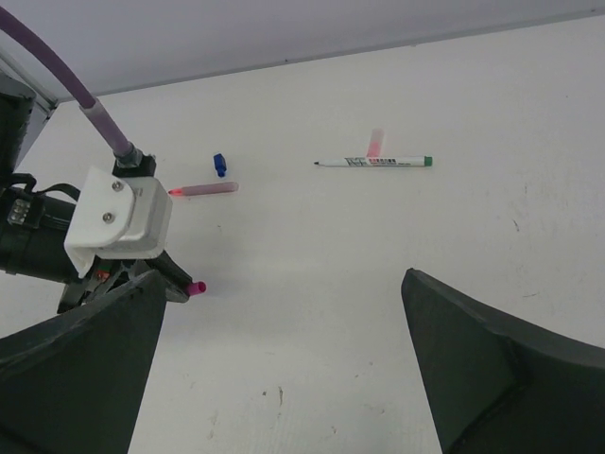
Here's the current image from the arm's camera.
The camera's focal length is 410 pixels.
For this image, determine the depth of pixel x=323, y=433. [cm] 33.6cm
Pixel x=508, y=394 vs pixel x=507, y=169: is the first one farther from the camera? no
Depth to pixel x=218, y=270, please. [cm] 45.8cm
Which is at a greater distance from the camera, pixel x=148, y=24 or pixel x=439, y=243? pixel x=148, y=24
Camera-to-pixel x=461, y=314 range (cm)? 10.2cm
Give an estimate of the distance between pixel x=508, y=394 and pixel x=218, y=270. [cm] 40.0cm
